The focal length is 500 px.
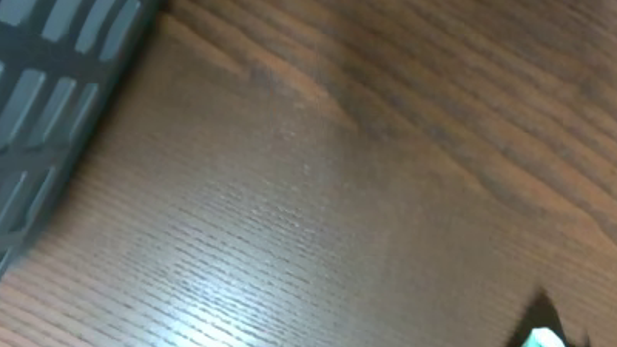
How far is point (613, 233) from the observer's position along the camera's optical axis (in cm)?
24.7

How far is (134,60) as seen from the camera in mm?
258

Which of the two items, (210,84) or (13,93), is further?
(210,84)

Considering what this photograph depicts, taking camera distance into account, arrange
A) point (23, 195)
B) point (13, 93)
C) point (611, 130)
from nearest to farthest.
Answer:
point (13, 93), point (23, 195), point (611, 130)

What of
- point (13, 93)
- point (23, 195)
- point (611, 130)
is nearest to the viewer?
point (13, 93)

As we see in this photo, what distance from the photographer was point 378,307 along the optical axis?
255 millimetres

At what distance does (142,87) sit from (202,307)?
113 millimetres

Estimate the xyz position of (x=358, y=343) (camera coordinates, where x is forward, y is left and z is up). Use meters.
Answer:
(0.256, -0.026, -0.089)

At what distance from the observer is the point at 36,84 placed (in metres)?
0.163

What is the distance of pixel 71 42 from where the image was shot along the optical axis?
0.559ft

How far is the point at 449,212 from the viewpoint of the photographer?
25.1 centimetres

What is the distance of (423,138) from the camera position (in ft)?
0.824

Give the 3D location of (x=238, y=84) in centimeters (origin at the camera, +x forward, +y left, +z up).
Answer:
(25.5, 3.3, 4.3)

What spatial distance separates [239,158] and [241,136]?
0.035 feet

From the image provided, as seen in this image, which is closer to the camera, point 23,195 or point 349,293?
point 23,195

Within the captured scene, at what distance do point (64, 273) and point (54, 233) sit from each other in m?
0.021

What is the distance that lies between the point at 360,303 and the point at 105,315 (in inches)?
5.09

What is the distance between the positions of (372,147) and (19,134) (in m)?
0.148

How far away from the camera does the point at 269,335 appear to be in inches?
10.17

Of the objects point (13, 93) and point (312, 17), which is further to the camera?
point (312, 17)

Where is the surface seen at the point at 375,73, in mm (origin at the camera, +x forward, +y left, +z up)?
(252, -34, 50)

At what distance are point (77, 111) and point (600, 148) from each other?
0.244 meters

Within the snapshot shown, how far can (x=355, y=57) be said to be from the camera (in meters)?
0.252
